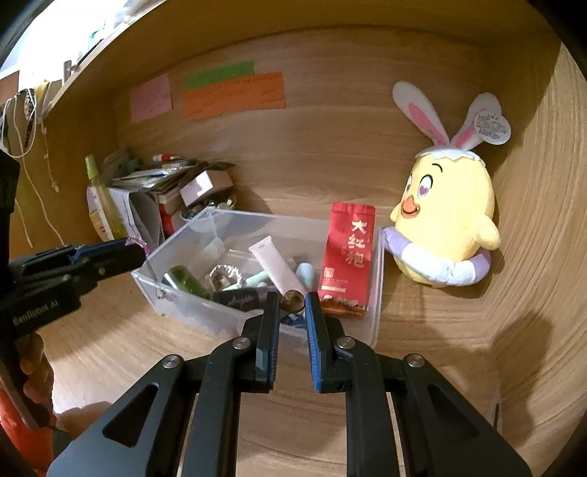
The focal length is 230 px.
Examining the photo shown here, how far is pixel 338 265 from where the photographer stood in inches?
9.82

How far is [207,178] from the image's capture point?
1.151 feet

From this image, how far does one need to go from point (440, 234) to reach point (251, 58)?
0.373 m

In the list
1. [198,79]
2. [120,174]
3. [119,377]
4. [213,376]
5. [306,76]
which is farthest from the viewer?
[120,174]

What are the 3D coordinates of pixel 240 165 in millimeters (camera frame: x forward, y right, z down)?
(397, -91, -144)

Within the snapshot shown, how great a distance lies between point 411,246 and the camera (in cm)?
21.7

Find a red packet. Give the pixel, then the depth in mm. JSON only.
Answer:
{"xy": [347, 257], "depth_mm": 253}

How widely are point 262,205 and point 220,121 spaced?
0.181m

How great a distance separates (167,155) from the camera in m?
0.411

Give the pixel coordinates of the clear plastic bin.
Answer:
(183,297)

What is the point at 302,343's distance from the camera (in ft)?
0.535

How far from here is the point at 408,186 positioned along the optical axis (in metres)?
0.259

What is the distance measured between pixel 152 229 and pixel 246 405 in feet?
1.114

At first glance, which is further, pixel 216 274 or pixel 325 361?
pixel 216 274

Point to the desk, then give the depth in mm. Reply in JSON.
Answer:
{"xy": [459, 330], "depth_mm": 201}

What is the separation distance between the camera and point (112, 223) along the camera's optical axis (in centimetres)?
34.5

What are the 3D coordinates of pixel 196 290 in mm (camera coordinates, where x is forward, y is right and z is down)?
(247, -110, 56)

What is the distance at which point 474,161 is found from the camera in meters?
0.176

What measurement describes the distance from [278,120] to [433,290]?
349 millimetres

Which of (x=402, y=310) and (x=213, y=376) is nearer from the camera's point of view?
(x=213, y=376)

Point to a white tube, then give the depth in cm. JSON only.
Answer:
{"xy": [275, 264], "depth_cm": 27.7}
